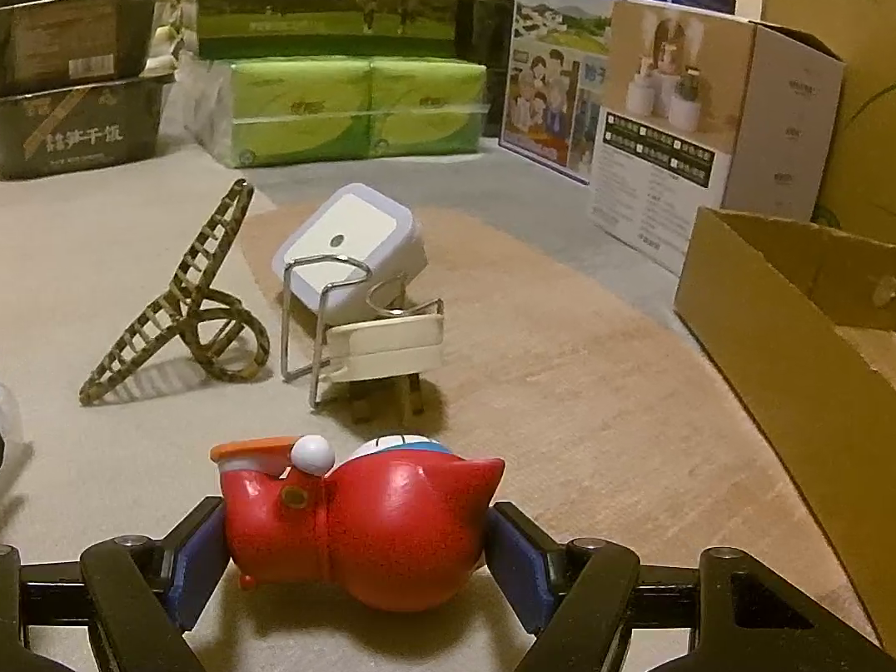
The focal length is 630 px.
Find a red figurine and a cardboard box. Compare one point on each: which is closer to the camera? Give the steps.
Red figurine: at (390, 525), depth ≈ 11.7 cm
Cardboard box: at (719, 112), depth ≈ 31.2 cm
Compare the depths: 11.7 < 31.2
Closer: red figurine
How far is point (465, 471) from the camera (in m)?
0.121
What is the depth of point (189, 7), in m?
0.509
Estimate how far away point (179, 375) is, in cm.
25.4
